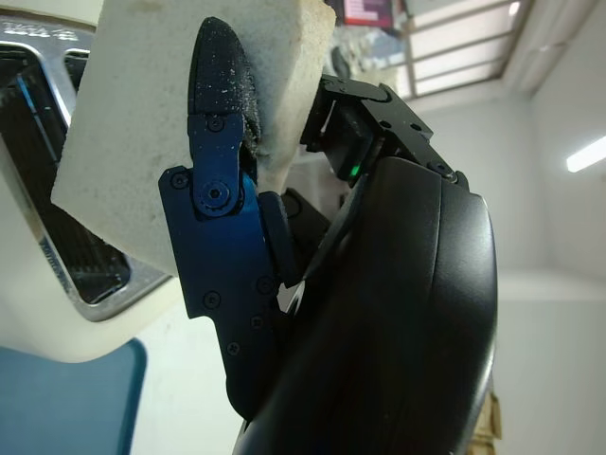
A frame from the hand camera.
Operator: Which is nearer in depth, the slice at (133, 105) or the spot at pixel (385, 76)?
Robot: The slice at (133, 105).
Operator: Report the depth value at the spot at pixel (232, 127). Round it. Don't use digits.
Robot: Three inches.
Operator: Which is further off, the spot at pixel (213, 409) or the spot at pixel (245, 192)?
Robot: The spot at pixel (213, 409).
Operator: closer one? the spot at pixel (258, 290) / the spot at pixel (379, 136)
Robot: The spot at pixel (258, 290).
